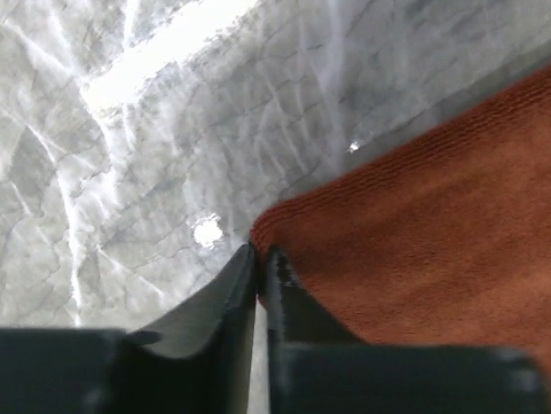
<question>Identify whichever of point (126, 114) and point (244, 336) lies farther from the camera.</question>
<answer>Point (126, 114).</answer>
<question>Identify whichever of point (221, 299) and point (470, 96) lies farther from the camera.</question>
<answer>Point (470, 96).</answer>
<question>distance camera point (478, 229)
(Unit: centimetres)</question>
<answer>Approx. 14 centimeters.</answer>
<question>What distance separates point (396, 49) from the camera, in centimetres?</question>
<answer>Approx. 12 centimeters.</answer>
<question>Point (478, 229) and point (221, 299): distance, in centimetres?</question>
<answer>Approx. 9 centimeters.</answer>
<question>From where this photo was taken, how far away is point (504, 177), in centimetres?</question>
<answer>Approx. 13 centimeters.</answer>
